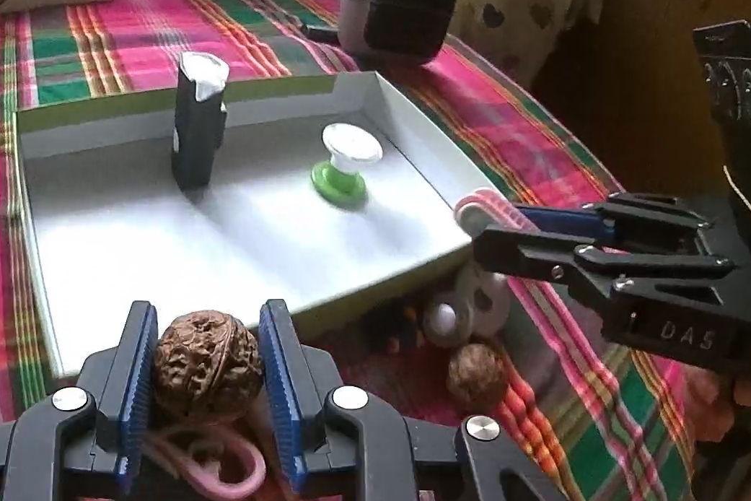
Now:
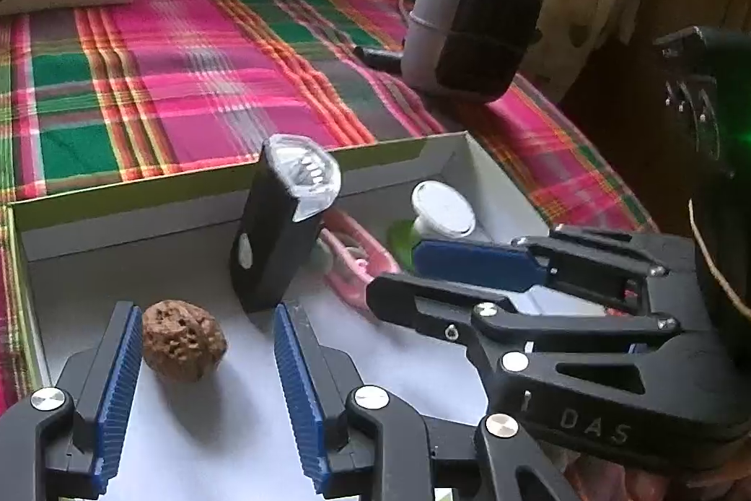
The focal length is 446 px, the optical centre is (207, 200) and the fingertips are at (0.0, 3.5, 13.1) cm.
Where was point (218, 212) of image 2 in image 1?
[164, 127]
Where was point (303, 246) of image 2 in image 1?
[212, 126]
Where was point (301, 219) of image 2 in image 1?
[202, 99]
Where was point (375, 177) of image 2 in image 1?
[291, 107]
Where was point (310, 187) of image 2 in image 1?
[205, 72]
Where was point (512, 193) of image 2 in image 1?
[429, 128]
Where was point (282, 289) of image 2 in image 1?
[206, 167]
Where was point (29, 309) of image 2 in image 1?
[24, 185]
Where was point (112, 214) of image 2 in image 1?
[86, 122]
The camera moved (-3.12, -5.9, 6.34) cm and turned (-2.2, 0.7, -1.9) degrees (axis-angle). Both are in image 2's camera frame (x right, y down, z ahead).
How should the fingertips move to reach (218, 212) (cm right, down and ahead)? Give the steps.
In image 1: (164, 127)
Lens distortion: small
With the camera's turn undone = (164, 127) rotated by (2.2, -0.7, 1.9) degrees = (161, 108)
Shift in y = 108 − 212 = -104 px
Pixels from centre = 108 − 200 = -92 px
Depth = (focal length × move down − pixels from centre × move ahead) ÷ shift = (446 × (-5.9) − (-92) × 6.34) ÷ (-104) = (-2631.4 − (-583.28)) ÷ (-104) = -2048.12 ÷ (-104) = 19.7 cm
Right of the camera = (x − centre x) × depth ÷ focal length = (218 − 207) × 19.7 ÷ 446 = 0.5 cm
Down from the camera = (y − centre y) × depth ÷ focal length = (212 − 200) × 19.7 ÷ 446 = 0.5 cm
From the fingertips = (right, down, depth) − fingertips = (0.5, 0.5, 19.7) − (0.0, 3.5, 13.1) = (0.5, -3.0, 6.6) cm
If I closed now, would that point be between the fingertips? no
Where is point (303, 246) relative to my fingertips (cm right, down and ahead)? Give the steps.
In image 1: (212, 126)
Lens distortion: small
With the camera's turn undone = (212, 126) rotated by (2.2, -0.7, 1.9) degrees = (209, 108)
Shift in y = 108 − 246 = -138 px
Pixels from centre = 108 − 200 = -92 px
Depth = (focal length × move down − pixels from centre × move ahead) ÷ shift = (446 × (-5.9) − (-92) × 6.34) ÷ (-138) = (-2631.4 − (-583.28)) ÷ (-138) = -2048.12 ÷ (-138) = 14.8 cm
Right of the camera = (x − centre x) × depth ÷ focal length = (303 − 207) × 14.8 ÷ 446 = 3.2 cm
Down from the camera = (y − centre y) × depth ÷ focal length = (246 − 200) × 14.8 ÷ 446 = 1.5 cm
From the fingertips = (right, down, depth) − fingertips = (3.2, 1.5, 14.8) − (0.0, 3.5, 13.1) = (3.2, -2.0, 1.7) cm
If I closed now, would that point be between the fingertips? no
